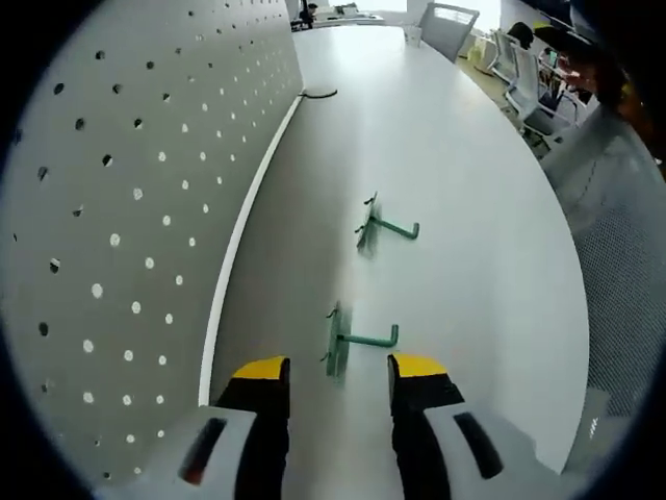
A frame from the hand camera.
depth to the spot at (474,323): 12.6 centimetres
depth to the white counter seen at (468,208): 16.5 centimetres
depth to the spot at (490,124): 22.5 centimetres
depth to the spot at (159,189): 8.6 centimetres
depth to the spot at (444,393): 6.5 centimetres
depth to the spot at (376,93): 27.1 centimetres
